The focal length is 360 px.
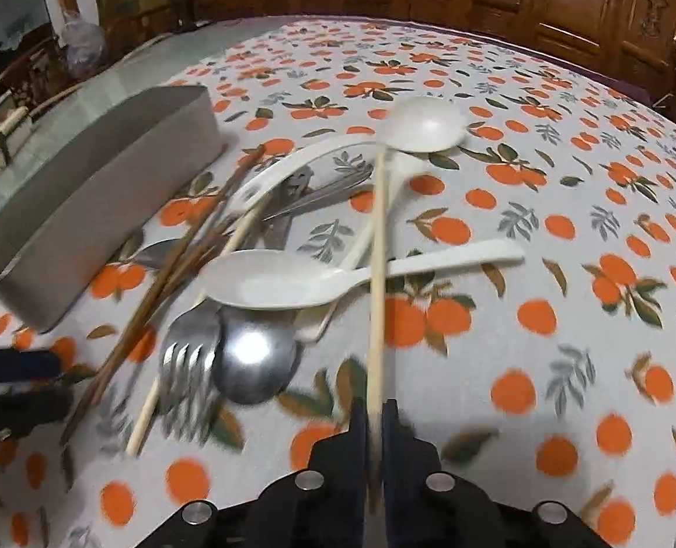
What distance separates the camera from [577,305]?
15.3 centimetres

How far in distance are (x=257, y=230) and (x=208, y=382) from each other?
95 mm

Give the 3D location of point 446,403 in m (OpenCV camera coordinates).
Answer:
(0.043, 0.051, 0.131)

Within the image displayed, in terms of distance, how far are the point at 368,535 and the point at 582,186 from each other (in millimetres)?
258

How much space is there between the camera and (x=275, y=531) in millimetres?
57

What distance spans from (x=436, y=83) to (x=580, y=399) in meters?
0.328

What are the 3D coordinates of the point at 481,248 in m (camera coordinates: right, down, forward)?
(0.071, -0.014, 0.169)

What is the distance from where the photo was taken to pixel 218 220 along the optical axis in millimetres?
214

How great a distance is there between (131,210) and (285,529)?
219 mm

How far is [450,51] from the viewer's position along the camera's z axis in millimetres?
417

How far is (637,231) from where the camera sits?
184mm

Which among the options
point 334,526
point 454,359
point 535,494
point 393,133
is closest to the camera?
point 334,526

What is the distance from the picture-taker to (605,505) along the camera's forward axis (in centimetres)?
9.2

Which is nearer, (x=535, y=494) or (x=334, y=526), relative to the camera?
(x=334, y=526)

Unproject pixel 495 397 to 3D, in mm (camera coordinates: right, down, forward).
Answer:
(64, 49, 130)

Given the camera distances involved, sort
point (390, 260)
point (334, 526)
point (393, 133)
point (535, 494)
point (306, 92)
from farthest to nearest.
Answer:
point (306, 92), point (393, 133), point (390, 260), point (535, 494), point (334, 526)

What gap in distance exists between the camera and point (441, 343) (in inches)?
5.84

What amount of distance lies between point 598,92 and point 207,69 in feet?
1.798

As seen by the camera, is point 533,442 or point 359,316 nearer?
point 533,442

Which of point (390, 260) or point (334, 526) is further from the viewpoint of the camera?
point (390, 260)

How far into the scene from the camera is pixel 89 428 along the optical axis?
0.135m

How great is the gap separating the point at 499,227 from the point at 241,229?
14.5 centimetres

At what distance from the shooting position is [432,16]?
0.969 meters
